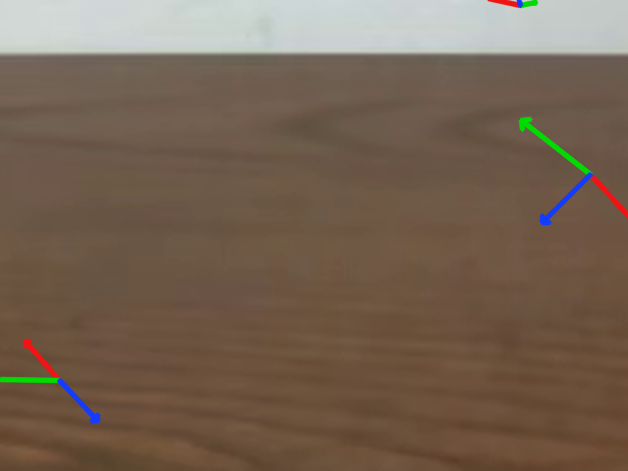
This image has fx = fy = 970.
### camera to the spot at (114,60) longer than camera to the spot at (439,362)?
Yes.

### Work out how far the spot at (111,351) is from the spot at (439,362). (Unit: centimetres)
12.7 cm or so.

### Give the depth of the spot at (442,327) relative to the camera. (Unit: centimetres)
It's about 38.5 cm away.

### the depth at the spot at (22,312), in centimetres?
Somewhere near 39.5 cm.

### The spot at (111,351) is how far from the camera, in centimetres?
It's about 37.4 cm away.

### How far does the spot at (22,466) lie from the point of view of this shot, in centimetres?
About 32.4 cm from the camera.

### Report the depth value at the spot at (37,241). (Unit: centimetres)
43.7 cm or so.

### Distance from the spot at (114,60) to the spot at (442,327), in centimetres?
My estimate is 32.4 cm.

